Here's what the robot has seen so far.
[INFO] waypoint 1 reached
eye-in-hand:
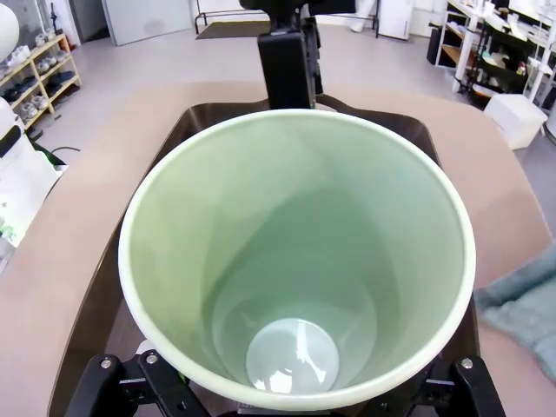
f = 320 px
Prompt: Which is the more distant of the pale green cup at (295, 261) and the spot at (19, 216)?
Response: The spot at (19, 216).

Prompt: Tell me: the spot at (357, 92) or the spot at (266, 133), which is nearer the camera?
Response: The spot at (266, 133).

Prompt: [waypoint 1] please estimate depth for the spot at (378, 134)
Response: Approx. 10.5cm.

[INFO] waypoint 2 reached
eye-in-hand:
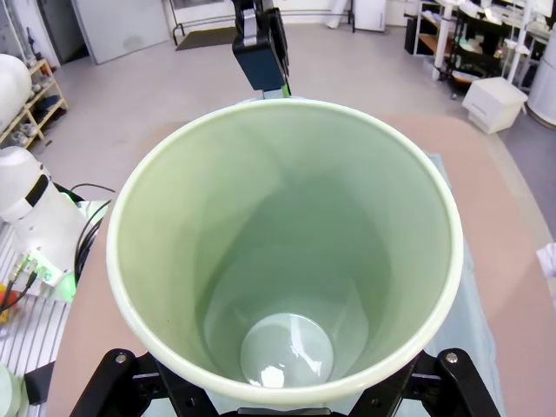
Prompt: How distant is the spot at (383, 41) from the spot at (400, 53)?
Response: Approx. 32.5cm.

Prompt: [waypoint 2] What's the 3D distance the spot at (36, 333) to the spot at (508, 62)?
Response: Approx. 308.2cm.

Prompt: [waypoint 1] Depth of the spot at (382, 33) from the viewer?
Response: Approx. 292.3cm.

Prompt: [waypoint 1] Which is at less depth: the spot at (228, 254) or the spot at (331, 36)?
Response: The spot at (228, 254).

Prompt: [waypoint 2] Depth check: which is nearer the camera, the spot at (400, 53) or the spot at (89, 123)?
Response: The spot at (89, 123).

